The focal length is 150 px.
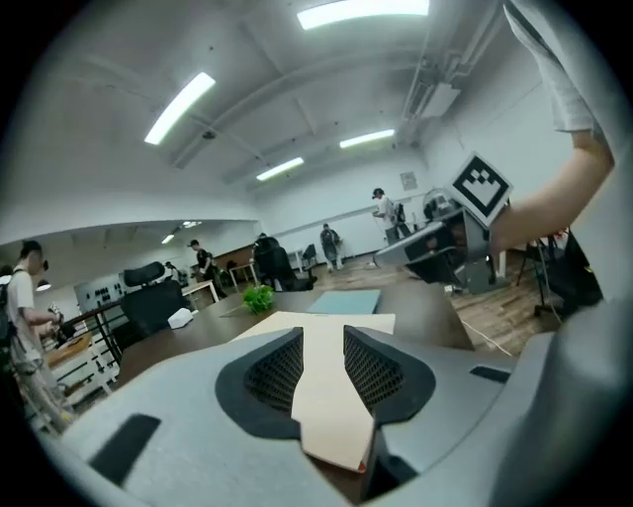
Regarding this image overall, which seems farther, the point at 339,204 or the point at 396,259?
the point at 339,204

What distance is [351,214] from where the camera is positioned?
4.494 m

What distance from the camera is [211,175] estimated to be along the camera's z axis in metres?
3.175

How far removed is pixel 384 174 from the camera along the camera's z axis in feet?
13.126

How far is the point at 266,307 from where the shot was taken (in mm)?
579

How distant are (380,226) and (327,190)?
1.954 m

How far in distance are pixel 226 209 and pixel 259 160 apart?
158.8 cm

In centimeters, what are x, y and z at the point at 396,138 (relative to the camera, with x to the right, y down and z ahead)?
(209.2, -328.3, 336.8)

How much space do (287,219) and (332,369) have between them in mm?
5014

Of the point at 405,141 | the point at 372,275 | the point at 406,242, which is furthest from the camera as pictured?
the point at 405,141

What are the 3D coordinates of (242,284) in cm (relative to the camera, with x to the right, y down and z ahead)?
(-290.4, 113.5, 504.0)

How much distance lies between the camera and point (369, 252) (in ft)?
15.290

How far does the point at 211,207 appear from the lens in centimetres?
314.6

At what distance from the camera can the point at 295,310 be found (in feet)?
1.701

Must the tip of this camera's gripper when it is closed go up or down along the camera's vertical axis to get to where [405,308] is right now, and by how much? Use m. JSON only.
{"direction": "down", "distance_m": 0.091}

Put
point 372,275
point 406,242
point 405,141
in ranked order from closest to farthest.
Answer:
point 406,242, point 372,275, point 405,141

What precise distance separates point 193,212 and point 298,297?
358.9 centimetres

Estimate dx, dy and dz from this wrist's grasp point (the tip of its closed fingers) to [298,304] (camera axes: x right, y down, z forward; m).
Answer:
(-0.103, 0.147, 0.459)

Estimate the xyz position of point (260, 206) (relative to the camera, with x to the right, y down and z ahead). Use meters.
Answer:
(-2.177, -1.671, 4.936)

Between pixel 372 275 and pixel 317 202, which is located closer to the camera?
pixel 372 275

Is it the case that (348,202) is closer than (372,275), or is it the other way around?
(372,275)

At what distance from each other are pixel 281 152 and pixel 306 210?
1.890 meters

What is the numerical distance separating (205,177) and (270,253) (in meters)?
3.390

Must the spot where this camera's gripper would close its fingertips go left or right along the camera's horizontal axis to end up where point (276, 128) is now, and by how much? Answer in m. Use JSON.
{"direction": "left", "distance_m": 0.971}

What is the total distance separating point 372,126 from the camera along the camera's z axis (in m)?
2.973

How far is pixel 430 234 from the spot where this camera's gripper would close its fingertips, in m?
0.149

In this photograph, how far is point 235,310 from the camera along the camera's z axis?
63.6 centimetres
